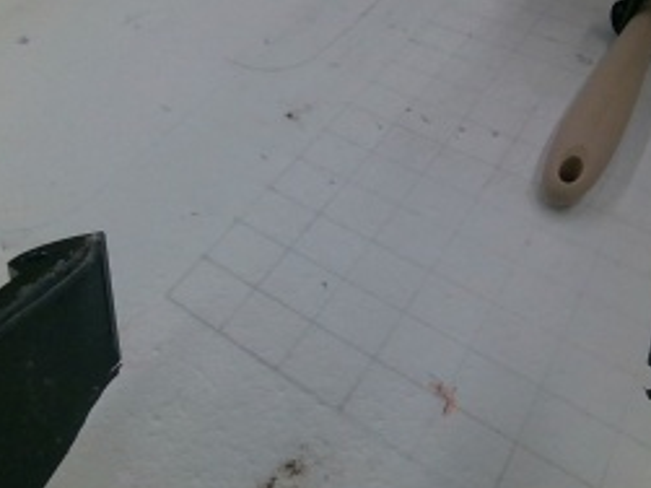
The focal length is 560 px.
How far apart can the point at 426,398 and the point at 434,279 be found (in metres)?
0.04

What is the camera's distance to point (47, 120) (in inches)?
9.90

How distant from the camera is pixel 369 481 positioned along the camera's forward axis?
0.520ft

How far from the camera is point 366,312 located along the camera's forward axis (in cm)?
19.0

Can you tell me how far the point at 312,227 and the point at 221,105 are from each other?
0.08 meters

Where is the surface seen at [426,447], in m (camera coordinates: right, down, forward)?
(0.029, 0.058, 0.164)

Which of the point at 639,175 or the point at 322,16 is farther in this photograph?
the point at 322,16

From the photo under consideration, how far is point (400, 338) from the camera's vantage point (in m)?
0.18

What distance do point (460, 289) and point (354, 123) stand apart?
3.62 inches

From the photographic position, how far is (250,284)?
0.648 feet

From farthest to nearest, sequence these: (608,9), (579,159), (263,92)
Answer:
(608,9), (263,92), (579,159)

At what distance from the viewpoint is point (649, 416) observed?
167 mm

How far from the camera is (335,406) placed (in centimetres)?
17.1

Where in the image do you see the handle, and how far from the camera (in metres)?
[595, 120], 0.221 metres

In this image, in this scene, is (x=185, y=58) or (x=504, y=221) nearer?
(x=504, y=221)

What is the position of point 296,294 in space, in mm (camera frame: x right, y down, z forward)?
(-10, 17, 195)

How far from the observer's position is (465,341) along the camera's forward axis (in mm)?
183

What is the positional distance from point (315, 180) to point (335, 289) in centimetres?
5.2
